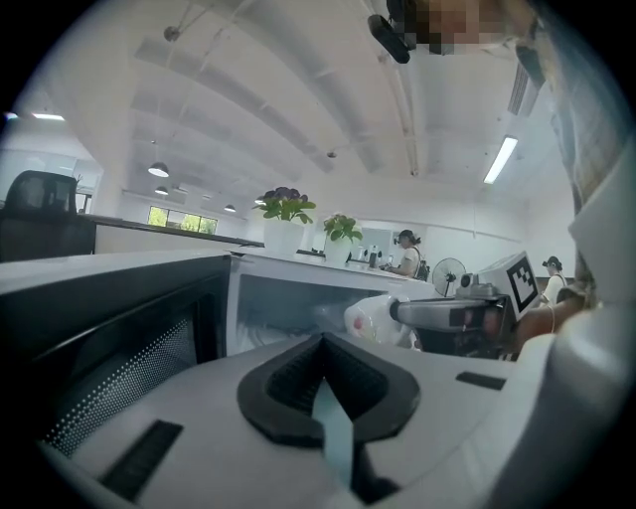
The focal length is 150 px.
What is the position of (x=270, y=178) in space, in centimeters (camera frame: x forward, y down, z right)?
(451.4, -256.7, -166.8)

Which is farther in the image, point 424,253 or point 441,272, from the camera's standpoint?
point 424,253

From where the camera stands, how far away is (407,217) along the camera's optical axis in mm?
3177

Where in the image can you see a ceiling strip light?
(502,160)

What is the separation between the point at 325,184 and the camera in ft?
14.210

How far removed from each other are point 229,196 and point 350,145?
15.011 ft

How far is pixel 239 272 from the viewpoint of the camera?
0.648 feet

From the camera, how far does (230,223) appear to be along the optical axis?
4926mm

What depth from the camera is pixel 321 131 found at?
2668mm

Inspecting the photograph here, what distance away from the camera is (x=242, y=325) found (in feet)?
1.070

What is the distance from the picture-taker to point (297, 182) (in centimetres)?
486.0

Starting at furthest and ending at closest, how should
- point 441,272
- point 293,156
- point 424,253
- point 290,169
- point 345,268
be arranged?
point 290,169
point 293,156
point 424,253
point 441,272
point 345,268

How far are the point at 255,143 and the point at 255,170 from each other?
40.19 inches

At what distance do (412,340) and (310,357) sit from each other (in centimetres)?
15.6

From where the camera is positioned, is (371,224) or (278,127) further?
(371,224)

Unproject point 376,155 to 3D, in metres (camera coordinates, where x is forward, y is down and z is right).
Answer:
(2.934, -2.288, 1.257)

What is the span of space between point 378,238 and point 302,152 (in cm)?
297.7

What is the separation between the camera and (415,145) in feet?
7.285
